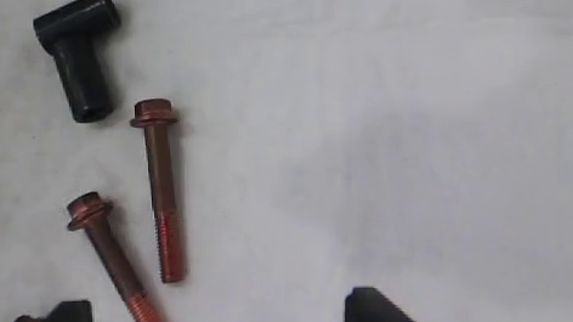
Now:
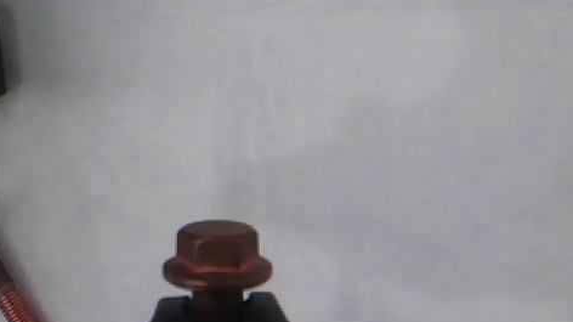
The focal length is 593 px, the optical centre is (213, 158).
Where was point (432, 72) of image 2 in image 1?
[551, 123]
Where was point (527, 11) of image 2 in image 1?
out of view
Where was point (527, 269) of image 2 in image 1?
out of view
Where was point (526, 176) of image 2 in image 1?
out of view
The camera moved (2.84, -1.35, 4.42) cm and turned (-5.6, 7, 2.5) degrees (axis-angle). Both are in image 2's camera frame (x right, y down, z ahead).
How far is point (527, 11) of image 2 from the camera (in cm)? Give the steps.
Same point in image 1: out of view, so can't triangulate
Depth by eye ≈ 21.5 cm
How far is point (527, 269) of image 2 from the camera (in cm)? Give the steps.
Same point in image 1: out of view, so can't triangulate
Depth by eye ≈ 20.5 cm
